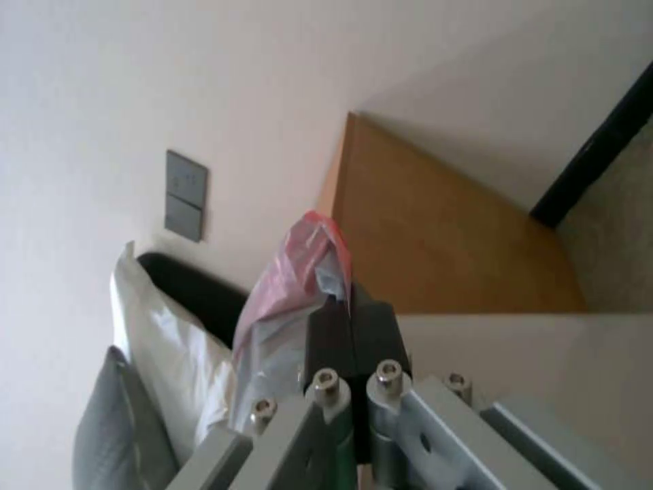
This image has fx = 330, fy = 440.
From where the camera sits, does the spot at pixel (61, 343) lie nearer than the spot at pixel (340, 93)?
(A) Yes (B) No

(B) No

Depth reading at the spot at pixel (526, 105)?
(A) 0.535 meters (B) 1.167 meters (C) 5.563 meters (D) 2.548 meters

(A) 0.535 meters

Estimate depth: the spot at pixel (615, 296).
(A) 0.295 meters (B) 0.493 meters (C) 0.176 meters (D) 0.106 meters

(B) 0.493 meters

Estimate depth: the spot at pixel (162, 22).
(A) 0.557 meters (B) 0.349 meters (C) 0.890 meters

(A) 0.557 meters

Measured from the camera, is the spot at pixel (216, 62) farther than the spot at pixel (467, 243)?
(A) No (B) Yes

(B) Yes

